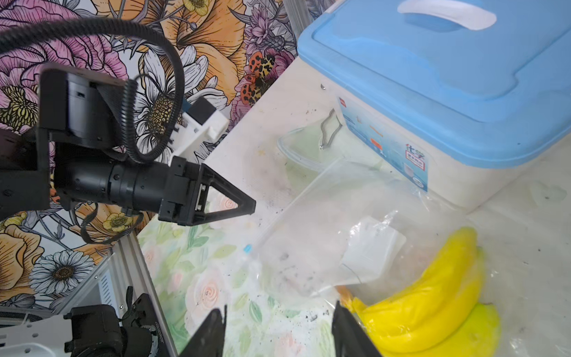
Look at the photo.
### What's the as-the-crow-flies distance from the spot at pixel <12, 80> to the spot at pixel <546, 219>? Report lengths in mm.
812 millimetres

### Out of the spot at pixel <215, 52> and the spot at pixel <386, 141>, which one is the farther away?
the spot at pixel <215, 52>

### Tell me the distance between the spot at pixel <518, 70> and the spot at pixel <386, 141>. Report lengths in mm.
147 millimetres

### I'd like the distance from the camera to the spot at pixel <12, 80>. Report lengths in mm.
384 millimetres

